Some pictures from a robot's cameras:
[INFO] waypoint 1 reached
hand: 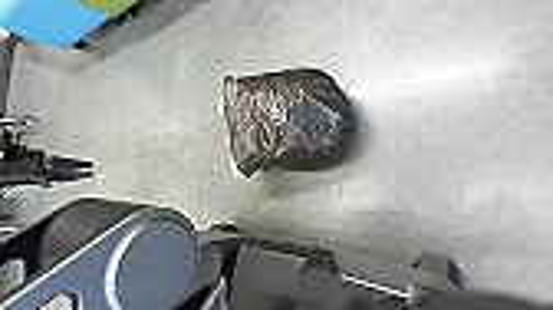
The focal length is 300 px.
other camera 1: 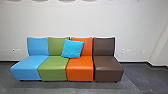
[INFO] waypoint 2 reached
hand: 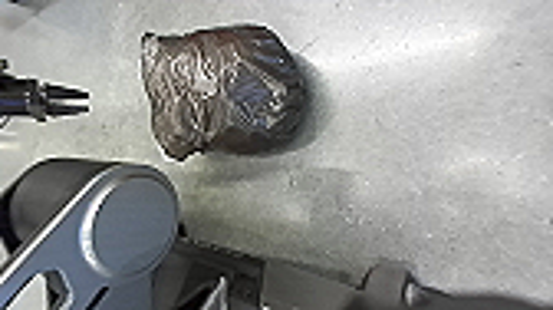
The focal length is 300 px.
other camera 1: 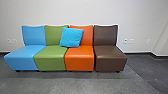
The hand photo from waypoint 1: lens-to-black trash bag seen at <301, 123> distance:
679 millimetres
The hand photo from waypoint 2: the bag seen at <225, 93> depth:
526 millimetres
